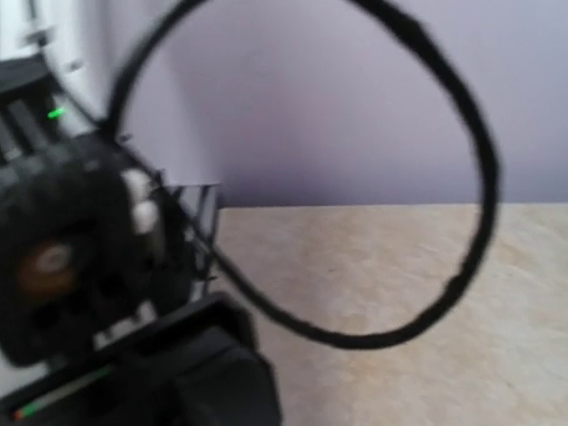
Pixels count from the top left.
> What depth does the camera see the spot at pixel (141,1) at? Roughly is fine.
about 62 centimeters
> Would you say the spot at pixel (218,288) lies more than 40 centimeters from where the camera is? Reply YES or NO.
YES
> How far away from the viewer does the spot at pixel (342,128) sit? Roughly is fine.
about 70 centimeters
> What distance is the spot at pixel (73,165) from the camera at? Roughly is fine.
about 10 centimeters
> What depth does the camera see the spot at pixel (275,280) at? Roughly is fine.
about 60 centimeters
